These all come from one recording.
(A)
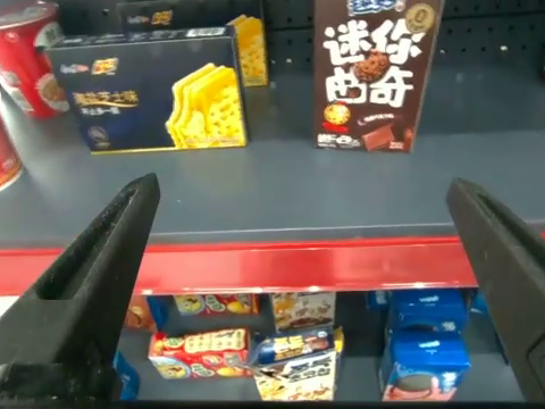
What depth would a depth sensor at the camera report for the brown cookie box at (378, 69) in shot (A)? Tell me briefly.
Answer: It's 29.5 cm away.
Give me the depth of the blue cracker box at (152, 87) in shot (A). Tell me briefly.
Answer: The depth is 32.5 cm.
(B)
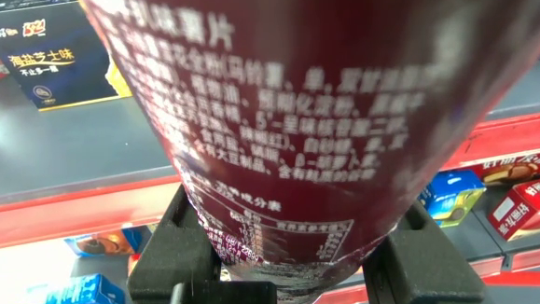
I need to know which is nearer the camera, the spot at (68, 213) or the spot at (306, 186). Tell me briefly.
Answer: It's the spot at (306, 186).
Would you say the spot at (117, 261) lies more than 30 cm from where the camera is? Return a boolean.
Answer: True
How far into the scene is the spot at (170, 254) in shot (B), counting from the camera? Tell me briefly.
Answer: That's 7.5 cm.
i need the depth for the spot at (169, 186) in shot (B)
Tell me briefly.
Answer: 24.9 cm.
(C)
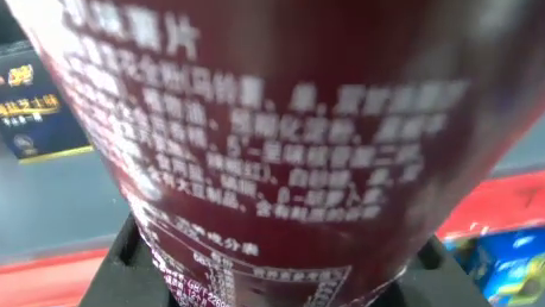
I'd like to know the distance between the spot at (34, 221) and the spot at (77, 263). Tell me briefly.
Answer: I'd say 5.7 cm.
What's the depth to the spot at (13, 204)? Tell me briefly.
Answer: The depth is 29.6 cm.
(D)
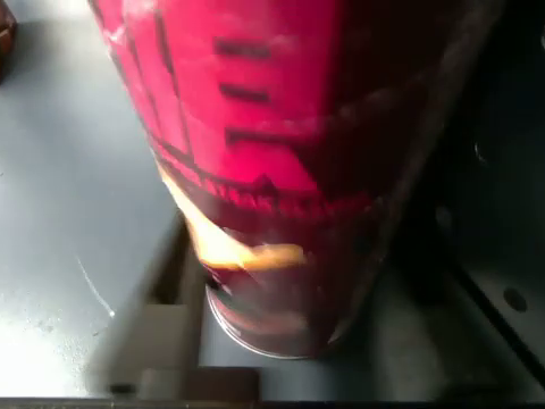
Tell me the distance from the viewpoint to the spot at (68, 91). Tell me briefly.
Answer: That's 25.0 cm.
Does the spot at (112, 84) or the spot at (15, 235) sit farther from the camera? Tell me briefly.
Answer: the spot at (112, 84)
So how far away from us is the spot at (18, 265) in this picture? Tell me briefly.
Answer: Looks like 17.7 cm.
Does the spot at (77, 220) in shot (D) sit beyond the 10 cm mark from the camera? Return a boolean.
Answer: True
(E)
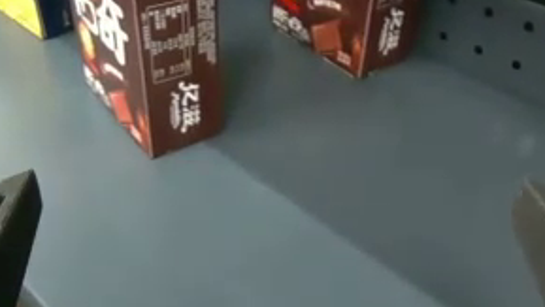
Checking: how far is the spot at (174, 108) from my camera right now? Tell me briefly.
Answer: About 31.6 cm from the camera.
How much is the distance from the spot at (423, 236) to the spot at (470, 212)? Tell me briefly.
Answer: It comes to 3.1 cm.
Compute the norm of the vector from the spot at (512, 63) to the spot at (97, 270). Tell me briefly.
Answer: Approximately 28.0 cm.
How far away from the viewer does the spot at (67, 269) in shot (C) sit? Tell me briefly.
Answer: Roughly 26.2 cm.
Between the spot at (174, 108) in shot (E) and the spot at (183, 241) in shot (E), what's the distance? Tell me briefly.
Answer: Somewhere around 7.4 cm.
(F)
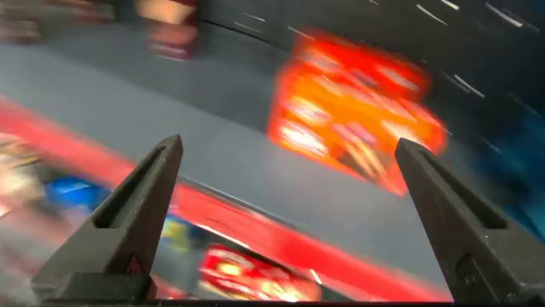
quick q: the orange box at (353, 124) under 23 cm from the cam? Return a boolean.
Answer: False
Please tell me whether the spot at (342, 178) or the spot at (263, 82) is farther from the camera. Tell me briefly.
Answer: The spot at (263, 82), by depth.
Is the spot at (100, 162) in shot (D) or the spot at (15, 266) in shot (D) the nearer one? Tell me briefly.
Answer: The nearer one is the spot at (15, 266) in shot (D).
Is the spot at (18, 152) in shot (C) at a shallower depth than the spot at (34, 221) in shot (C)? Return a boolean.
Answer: False
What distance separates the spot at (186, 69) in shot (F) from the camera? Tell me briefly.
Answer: The camera is 47.0 cm from the spot at (186, 69) in shot (F).
